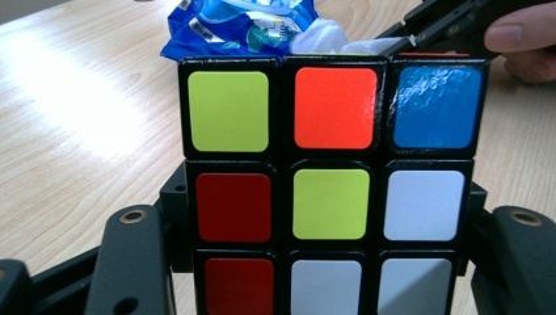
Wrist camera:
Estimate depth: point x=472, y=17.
173 mm
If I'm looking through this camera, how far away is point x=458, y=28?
178 mm
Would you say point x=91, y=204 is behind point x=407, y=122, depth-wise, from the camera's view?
yep
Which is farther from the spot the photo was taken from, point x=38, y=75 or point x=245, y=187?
point x=38, y=75
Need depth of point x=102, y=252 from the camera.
60 mm
